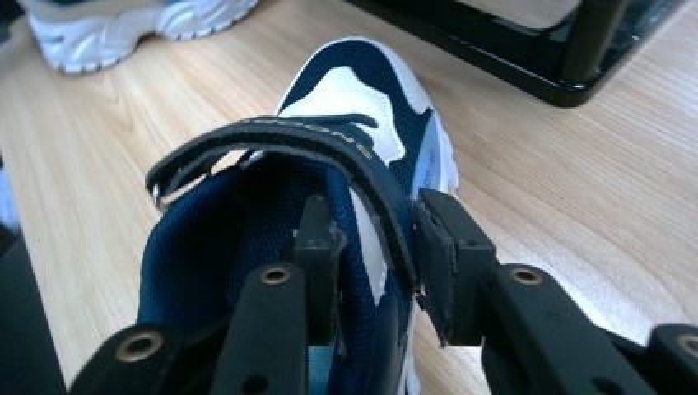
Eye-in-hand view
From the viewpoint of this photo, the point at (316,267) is 71 mm away.
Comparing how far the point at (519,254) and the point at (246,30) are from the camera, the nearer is the point at (519,254).
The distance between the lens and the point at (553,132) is 181 mm.
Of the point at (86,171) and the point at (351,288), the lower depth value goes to the point at (351,288).
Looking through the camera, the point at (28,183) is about 267 mm away.
